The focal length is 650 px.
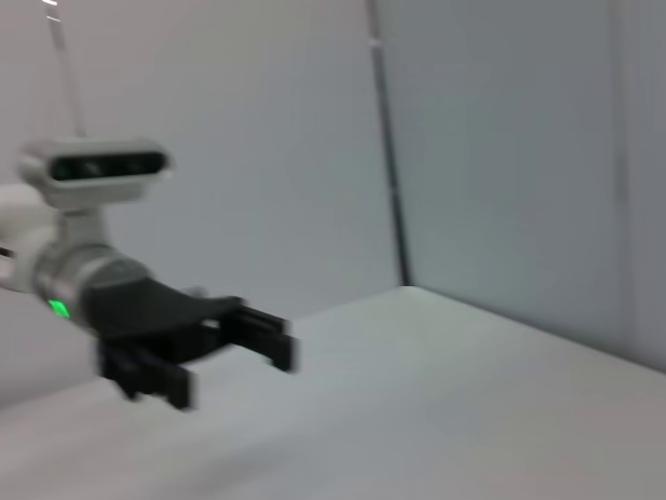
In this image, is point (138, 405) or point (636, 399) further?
point (138, 405)

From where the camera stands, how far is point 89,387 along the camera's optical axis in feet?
2.693

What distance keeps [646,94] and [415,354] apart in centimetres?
36.1

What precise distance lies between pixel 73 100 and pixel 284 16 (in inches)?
11.27

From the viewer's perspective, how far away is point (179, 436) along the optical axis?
0.650 metres

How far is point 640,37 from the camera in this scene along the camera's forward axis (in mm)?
559

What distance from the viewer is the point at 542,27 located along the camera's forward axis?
2.143 ft

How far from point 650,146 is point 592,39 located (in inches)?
4.43

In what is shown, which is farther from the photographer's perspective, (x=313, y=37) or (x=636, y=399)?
(x=313, y=37)

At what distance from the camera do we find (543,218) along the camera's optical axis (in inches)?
28.47

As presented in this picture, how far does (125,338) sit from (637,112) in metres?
0.466

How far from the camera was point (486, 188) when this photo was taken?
79.9 centimetres

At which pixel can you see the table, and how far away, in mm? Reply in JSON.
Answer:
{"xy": [415, 404], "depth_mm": 635}

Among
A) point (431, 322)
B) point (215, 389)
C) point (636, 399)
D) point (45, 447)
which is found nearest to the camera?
point (636, 399)

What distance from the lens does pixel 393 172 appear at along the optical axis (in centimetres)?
97.5

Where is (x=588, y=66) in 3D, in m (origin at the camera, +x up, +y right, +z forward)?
(0.171, 0.238, 0.615)

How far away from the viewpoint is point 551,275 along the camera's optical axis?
73.7 centimetres

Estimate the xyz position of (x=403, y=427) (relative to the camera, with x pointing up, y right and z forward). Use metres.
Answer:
(-0.161, 0.064, 0.596)
